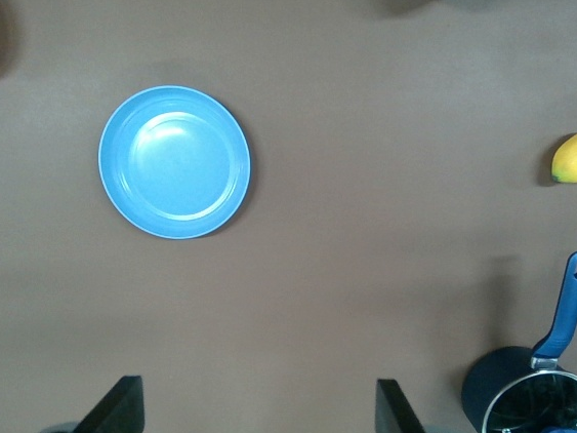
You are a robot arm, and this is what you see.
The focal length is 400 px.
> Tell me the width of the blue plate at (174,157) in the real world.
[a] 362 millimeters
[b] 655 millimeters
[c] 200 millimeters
c
